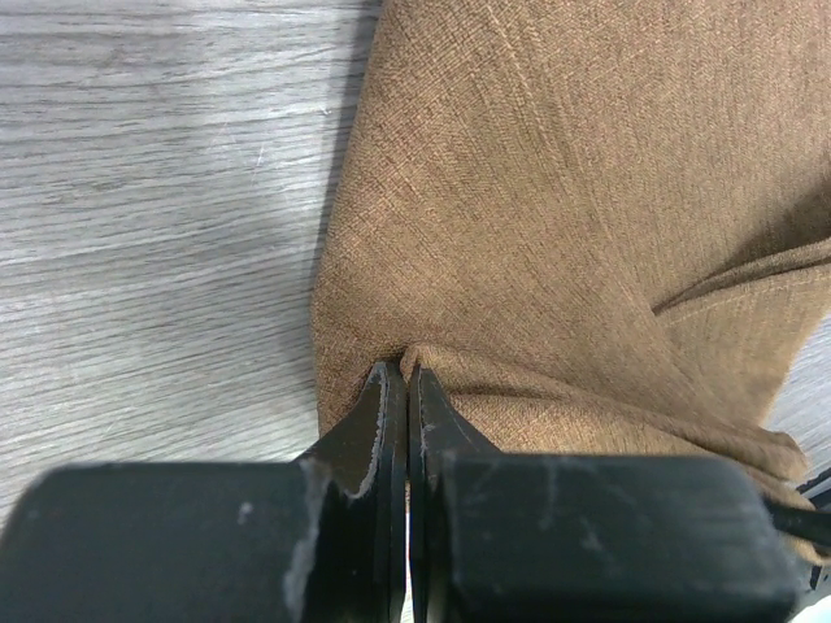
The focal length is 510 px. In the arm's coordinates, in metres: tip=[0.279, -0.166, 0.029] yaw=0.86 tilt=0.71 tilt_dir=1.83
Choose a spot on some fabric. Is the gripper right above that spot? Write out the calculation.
Fabric: pixel (581, 223)
Where the gripper would land: (385, 359)
Offset right in the image ≈ 0.077 m
Offset up in the image ≈ 0.037 m
Image right, in the arm's axes = (cos(yaw), sin(yaw)) = (cos(0.86), sin(0.86)) = (0.652, 0.758)
Image up, in the arm's axes = (-sin(yaw), cos(yaw)) = (-0.758, 0.652)
Move = offset right × image right + offset up × image up = 0.077 × (0.652, 0.758) + 0.037 × (-0.758, 0.652) = (0.022, 0.082) m
New position = tip + move = (0.279, -0.166) + (0.022, 0.082) = (0.301, -0.084) m
Distance to move = √(0.022² + 0.082²) = 0.085 m
Lined up (within 0.02 m)? 0.085 ≥ 0.02, so no
